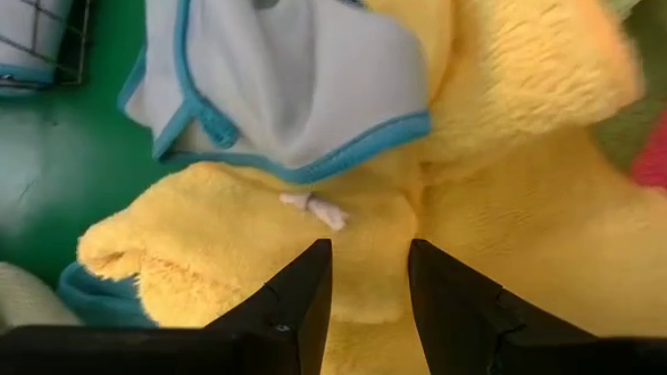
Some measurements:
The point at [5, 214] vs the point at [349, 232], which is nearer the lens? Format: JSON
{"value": "point at [349, 232]"}
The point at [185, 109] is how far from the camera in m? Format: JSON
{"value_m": 0.138}
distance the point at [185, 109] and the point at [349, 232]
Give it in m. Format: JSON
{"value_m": 0.077}
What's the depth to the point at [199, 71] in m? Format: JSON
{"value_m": 0.131}
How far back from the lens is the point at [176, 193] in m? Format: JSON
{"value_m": 0.135}
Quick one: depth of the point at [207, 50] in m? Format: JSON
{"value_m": 0.126}
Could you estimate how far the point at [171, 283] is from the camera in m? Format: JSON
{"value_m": 0.125}
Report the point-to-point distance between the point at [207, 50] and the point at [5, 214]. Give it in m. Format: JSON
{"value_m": 0.218}
